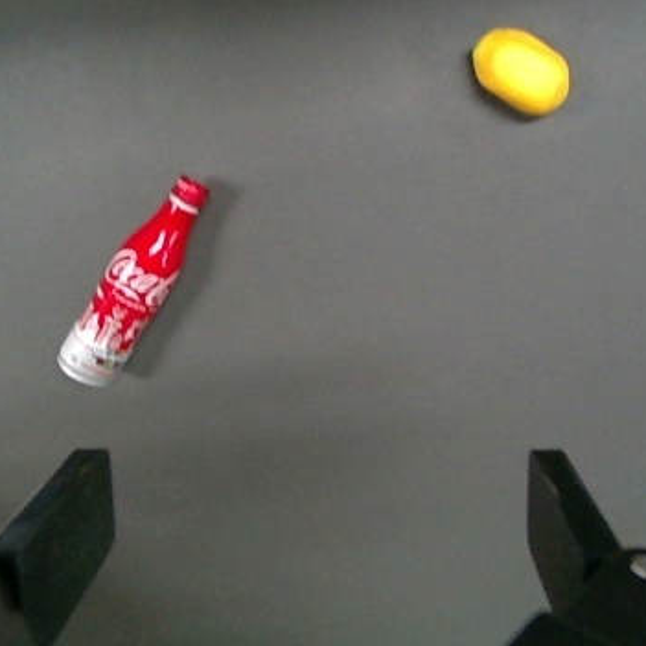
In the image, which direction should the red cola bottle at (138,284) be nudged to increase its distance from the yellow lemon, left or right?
left
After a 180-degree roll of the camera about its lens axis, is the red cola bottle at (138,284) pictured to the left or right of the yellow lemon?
right
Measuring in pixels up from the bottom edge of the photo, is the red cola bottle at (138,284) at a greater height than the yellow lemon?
no
